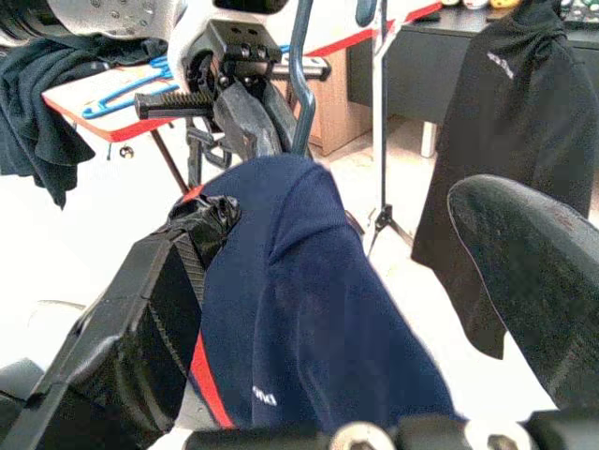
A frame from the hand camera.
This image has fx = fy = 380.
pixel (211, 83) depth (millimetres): 202
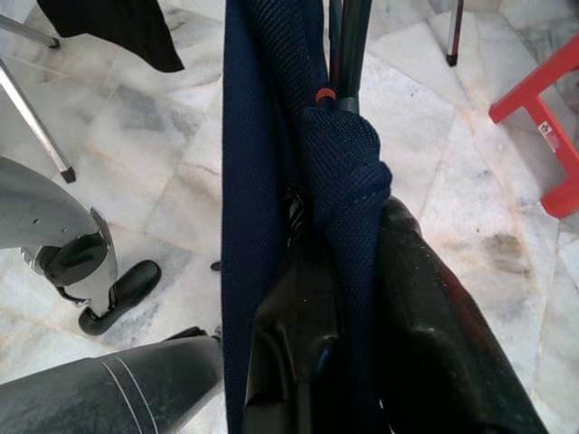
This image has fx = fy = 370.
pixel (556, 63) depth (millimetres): 760
